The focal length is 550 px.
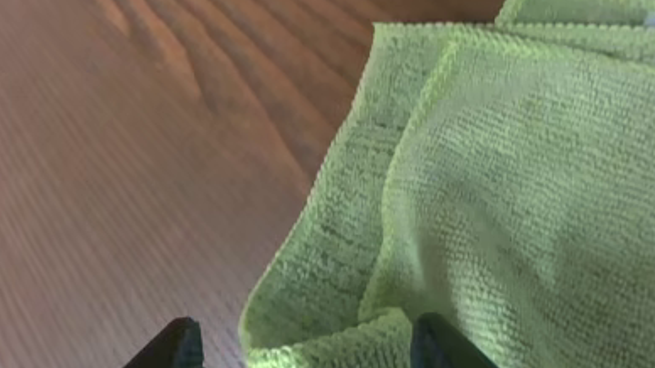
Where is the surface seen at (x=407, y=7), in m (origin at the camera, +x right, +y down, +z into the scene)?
(0.028, -0.063, 0.195)

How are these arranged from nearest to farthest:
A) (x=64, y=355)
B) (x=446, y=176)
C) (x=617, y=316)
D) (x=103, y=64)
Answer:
(x=617, y=316), (x=446, y=176), (x=64, y=355), (x=103, y=64)

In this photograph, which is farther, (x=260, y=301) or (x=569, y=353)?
(x=260, y=301)

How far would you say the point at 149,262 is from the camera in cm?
20.5

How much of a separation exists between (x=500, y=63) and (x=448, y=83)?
16 mm

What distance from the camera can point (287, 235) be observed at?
186 mm

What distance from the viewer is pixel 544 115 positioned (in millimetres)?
153

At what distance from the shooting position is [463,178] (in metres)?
0.157

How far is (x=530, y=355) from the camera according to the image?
0.135 metres

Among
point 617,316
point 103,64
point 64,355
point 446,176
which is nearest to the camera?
point 617,316

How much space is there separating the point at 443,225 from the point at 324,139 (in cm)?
5.8

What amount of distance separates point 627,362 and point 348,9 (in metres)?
0.143

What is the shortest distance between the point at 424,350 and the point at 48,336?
0.183m

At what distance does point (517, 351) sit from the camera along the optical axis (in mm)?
135

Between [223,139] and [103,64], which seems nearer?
[223,139]

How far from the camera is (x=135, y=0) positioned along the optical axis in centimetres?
25.3

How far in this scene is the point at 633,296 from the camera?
13.5cm

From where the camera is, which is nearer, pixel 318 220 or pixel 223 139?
pixel 318 220

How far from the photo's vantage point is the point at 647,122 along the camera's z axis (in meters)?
0.142

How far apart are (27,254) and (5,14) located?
0.148 meters

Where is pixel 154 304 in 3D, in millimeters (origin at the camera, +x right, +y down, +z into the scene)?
(-63, 44, 198)

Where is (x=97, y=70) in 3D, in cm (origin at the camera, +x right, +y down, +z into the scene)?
(-10.8, -5.3, 24.8)
